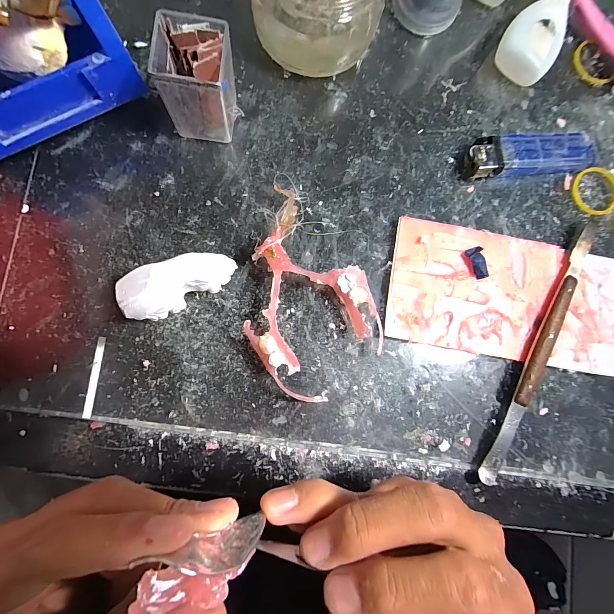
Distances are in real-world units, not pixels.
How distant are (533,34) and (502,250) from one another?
137 millimetres

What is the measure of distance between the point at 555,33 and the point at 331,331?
237 mm

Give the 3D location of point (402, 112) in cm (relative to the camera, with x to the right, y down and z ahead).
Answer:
(6.3, -12.8, 22.0)

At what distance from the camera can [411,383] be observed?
20.1 cm

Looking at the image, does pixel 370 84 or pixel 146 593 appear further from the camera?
pixel 370 84

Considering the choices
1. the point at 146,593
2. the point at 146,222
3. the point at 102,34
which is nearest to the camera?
the point at 146,593

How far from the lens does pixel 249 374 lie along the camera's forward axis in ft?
0.647

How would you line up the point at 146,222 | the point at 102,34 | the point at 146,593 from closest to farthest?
the point at 146,593, the point at 102,34, the point at 146,222

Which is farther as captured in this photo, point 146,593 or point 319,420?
point 319,420

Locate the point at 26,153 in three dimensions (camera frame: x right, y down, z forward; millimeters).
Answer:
(-166, -91, 199)

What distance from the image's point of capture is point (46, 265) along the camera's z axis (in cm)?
19.4

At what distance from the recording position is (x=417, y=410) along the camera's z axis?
198mm

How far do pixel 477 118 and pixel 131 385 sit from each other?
27.3 centimetres

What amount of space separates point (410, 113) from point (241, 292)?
0.161 metres

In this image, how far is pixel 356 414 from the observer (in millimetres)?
198

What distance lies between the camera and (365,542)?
10.4 cm

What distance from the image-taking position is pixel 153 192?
0.201 meters

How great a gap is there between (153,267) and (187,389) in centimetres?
7.1

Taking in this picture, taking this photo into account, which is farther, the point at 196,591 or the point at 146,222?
the point at 146,222

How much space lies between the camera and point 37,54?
6.31 inches

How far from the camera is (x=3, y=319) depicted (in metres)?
0.189

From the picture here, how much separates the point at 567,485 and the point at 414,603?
0.171 metres

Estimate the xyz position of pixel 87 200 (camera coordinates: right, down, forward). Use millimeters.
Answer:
(-129, -63, 198)
